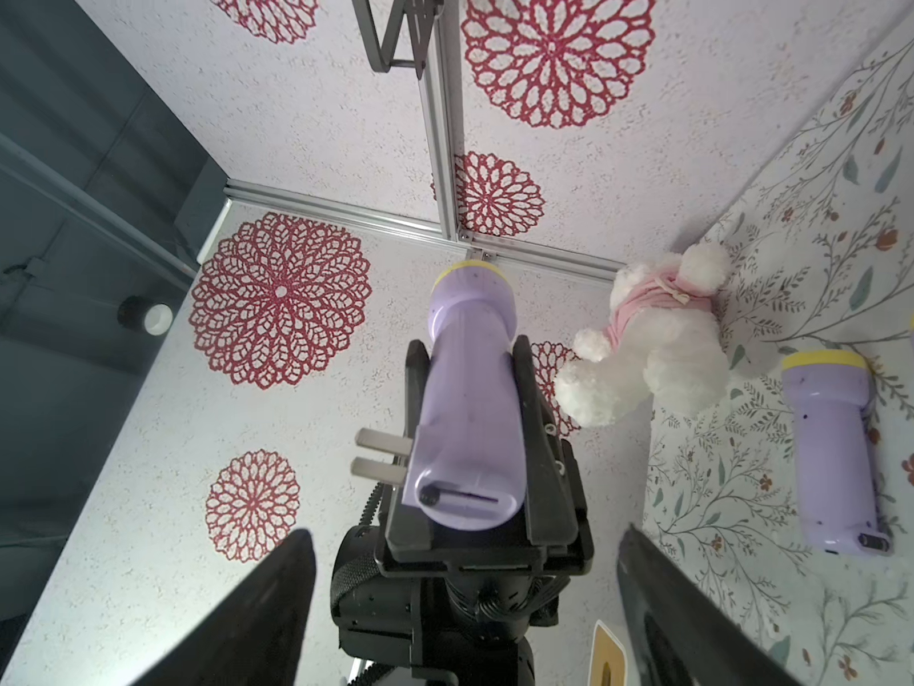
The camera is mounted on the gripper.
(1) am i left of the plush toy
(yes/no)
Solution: Yes.
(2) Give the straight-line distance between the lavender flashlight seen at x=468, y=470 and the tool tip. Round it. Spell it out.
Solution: Two centimetres.
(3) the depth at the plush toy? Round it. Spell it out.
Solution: Thirty-eight centimetres.
